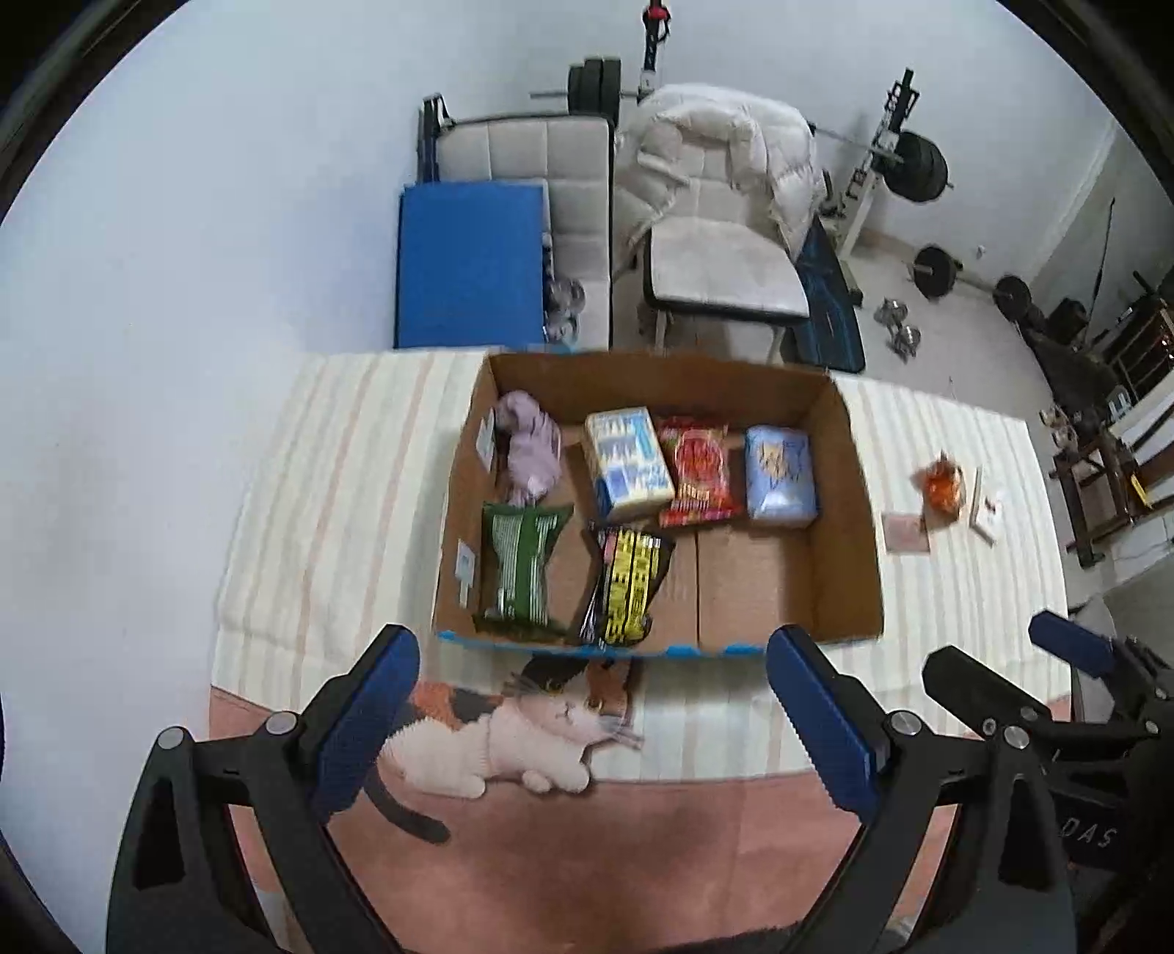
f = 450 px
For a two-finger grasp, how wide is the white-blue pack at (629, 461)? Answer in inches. 2.6in
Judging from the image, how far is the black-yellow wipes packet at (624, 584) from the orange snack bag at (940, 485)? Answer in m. 0.400m
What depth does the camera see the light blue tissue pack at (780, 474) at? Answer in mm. Maybe 413mm.
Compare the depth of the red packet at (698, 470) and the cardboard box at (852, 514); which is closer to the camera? Looks like the cardboard box.
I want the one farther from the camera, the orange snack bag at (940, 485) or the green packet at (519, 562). The orange snack bag.
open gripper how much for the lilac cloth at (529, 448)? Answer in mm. Looks like 53mm.
